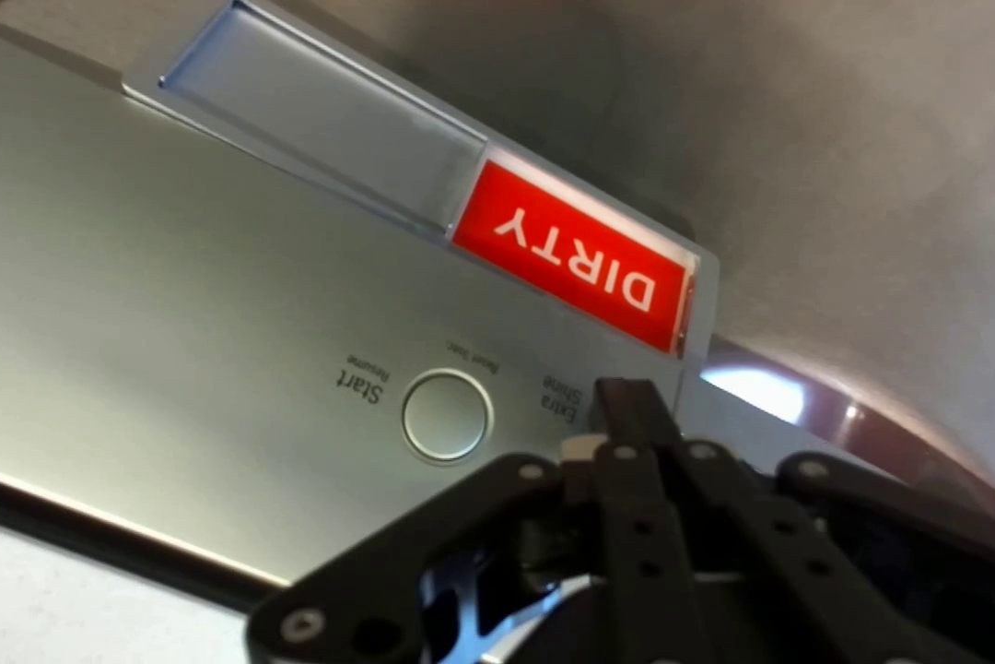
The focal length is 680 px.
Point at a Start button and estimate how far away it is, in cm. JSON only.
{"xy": [445, 416], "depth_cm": 16.5}
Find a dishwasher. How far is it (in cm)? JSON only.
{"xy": [190, 294], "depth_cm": 15.5}
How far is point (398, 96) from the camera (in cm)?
20.3
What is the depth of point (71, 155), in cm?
15.7
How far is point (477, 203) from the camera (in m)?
0.20
